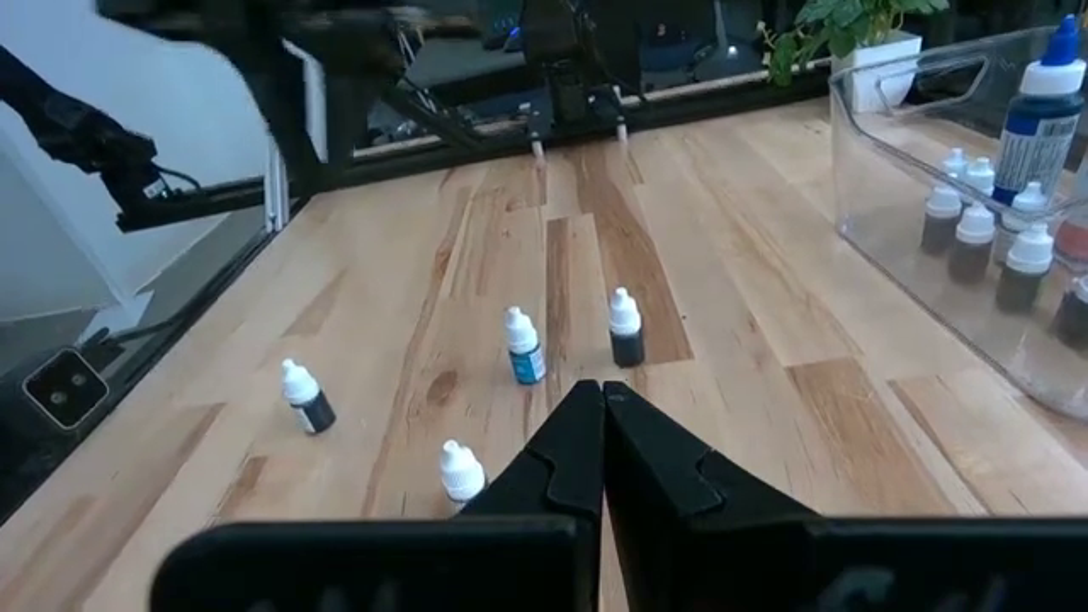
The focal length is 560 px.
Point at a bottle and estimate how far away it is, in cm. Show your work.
Location: (315, 415)
Edges: (284, 360), (324, 431)
Size in pixels = √((324 − 284)² + (431 − 360)²) = 81 px
Real size ≈ 4.9 cm
Distance from the camera = focal length × real size / size in pixels = 560 × 4.9 / 81 = 33.9 cm
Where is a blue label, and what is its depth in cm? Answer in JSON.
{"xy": [527, 362], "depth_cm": 32.6}
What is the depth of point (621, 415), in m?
0.087
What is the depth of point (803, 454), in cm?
25.4
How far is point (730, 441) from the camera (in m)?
0.269
